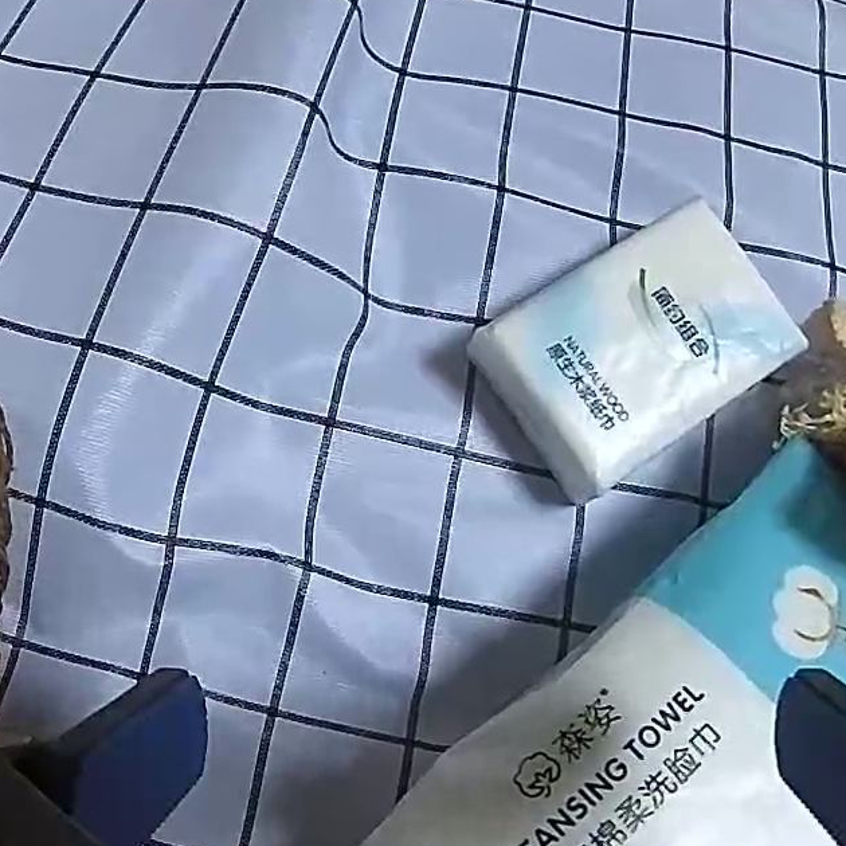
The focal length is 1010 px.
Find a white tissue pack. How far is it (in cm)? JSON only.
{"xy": [662, 328], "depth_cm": 24.9}
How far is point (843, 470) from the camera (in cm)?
22.4
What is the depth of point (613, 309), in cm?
24.9
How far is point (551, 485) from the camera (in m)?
0.26
